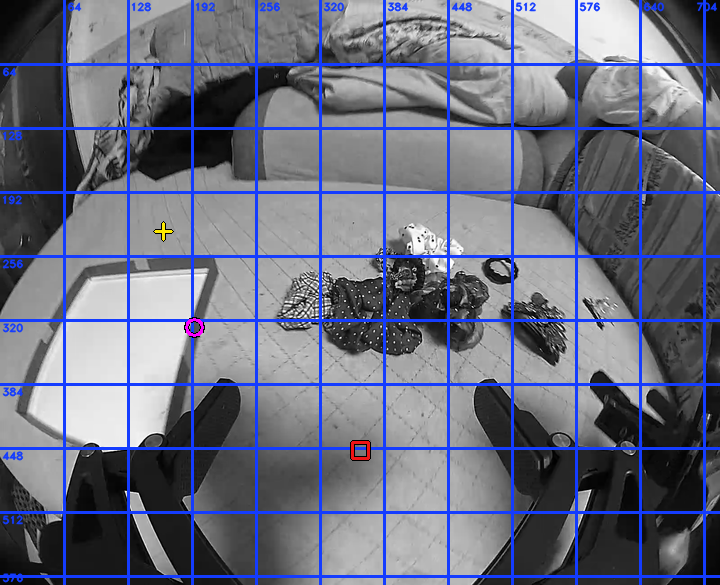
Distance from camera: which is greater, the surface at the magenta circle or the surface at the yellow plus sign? surface at the yellow plus sign
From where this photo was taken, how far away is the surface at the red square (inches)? 8.5
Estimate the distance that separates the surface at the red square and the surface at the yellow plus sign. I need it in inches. 18.8
